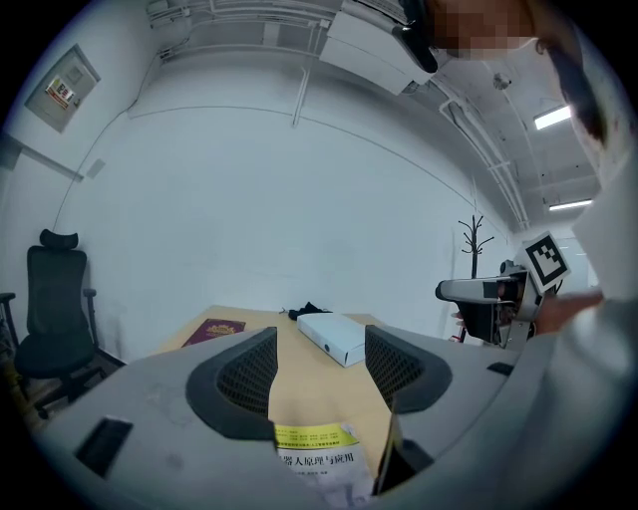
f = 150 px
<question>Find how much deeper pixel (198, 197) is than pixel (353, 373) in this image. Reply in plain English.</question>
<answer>32.0 cm behind.</answer>
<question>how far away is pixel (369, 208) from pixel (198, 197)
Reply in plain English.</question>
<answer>108.0 cm</answer>
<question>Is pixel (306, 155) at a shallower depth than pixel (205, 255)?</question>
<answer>no</answer>
